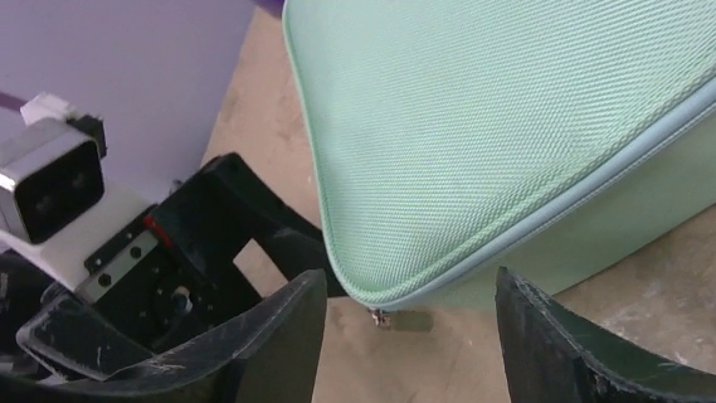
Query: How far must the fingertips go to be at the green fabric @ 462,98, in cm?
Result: 7 cm
